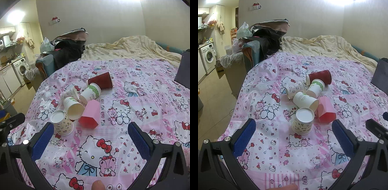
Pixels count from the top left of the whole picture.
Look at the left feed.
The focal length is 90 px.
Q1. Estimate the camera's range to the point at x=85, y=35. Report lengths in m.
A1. approx. 1.065 m

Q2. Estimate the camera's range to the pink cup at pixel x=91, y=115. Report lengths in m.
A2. approx. 0.272 m

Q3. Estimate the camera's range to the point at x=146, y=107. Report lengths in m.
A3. approx. 0.327 m

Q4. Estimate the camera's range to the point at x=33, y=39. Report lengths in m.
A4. approx. 2.244 m

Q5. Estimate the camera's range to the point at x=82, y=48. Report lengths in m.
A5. approx. 1.303 m

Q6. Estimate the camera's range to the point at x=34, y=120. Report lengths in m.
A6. approx. 0.317 m

